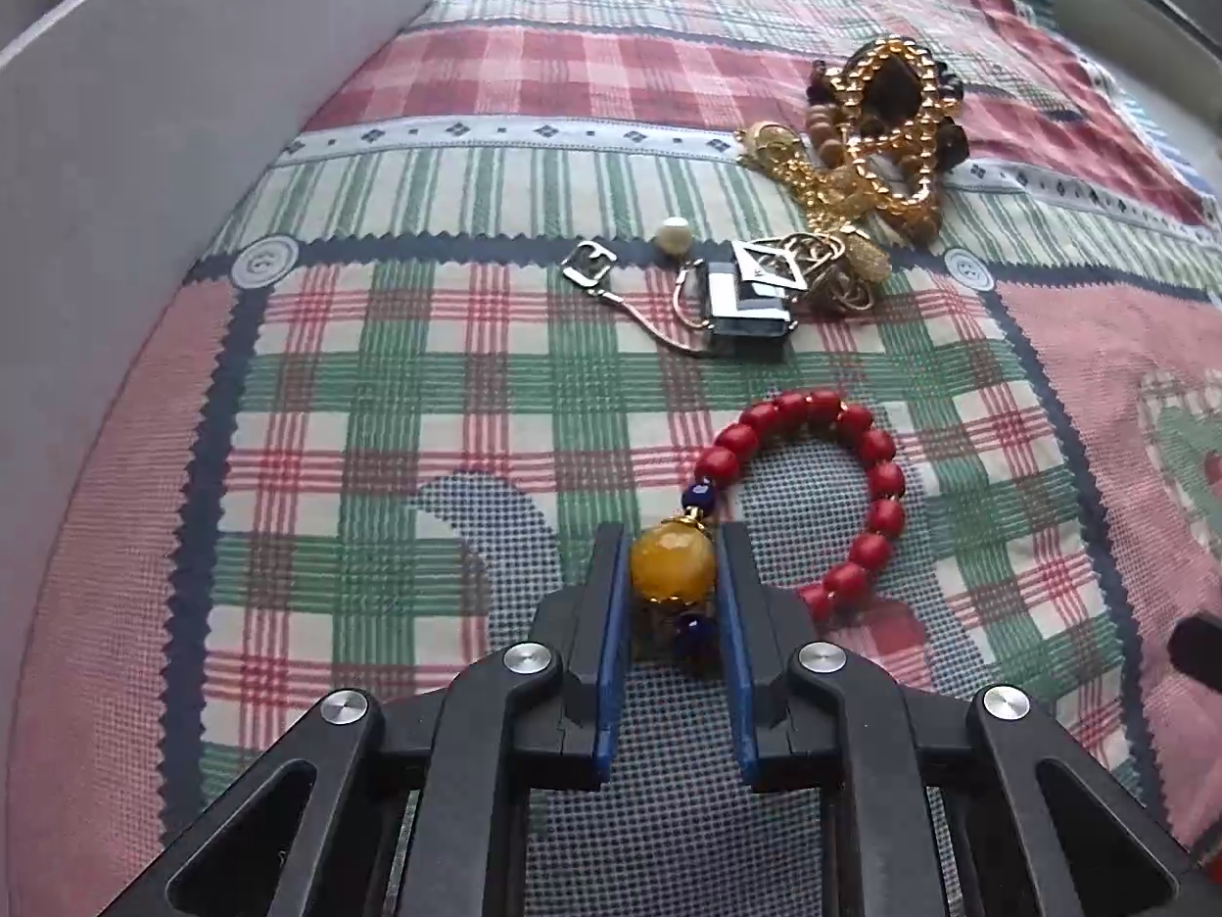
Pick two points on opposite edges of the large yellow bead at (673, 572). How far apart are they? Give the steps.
Physical size ≈ 1.6 cm
Edges: (673, 520), (673, 605)
Apparent size = 605 − 520 = 85 px
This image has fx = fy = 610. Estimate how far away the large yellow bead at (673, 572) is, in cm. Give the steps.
Distance from the camera = focal length × physical size ÷ apparent size = 610 × 1.6 ÷ 85 = 11.5 cm
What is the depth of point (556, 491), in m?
0.132
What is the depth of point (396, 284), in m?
0.154
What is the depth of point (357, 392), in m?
0.135
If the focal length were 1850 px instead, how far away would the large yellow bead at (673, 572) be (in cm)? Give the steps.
Distance from the camera = focal length × physical size ÷ apparent size = 1850 × 1.6 ÷ 85 = 34.8 cm
